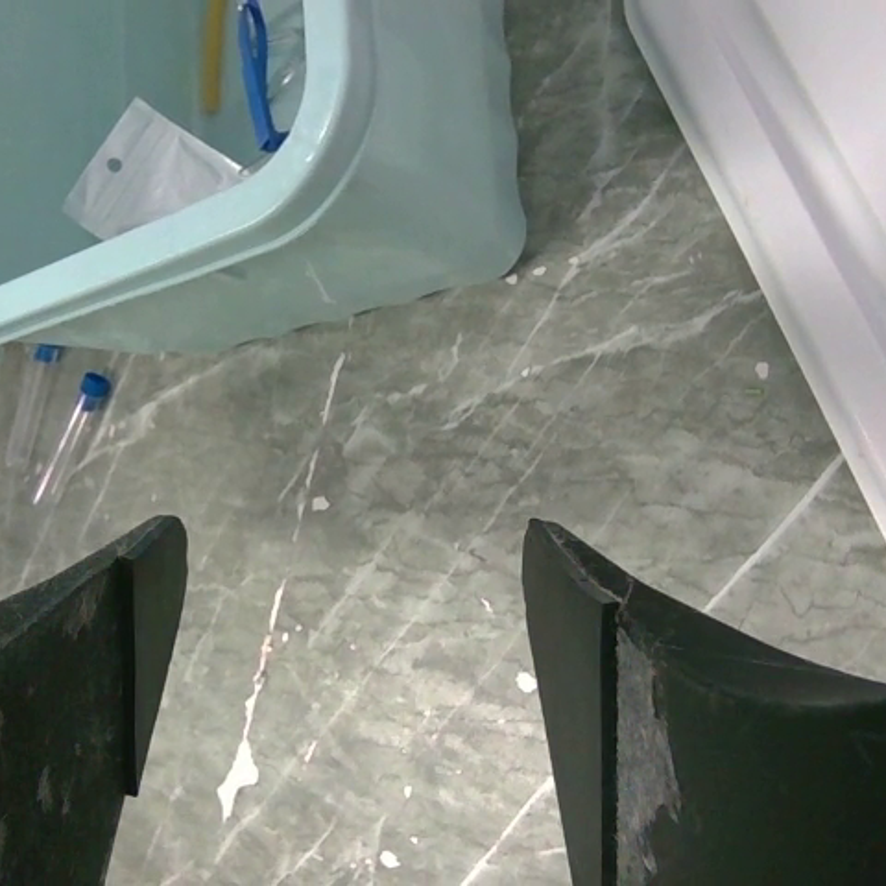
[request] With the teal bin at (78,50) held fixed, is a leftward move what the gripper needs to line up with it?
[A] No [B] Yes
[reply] [B] Yes
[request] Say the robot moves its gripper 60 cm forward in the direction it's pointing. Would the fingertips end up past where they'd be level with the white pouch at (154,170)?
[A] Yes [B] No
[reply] [A] Yes
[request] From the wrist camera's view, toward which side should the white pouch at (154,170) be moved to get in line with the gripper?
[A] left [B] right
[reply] [B] right
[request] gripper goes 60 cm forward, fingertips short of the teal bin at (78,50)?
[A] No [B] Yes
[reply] [A] No
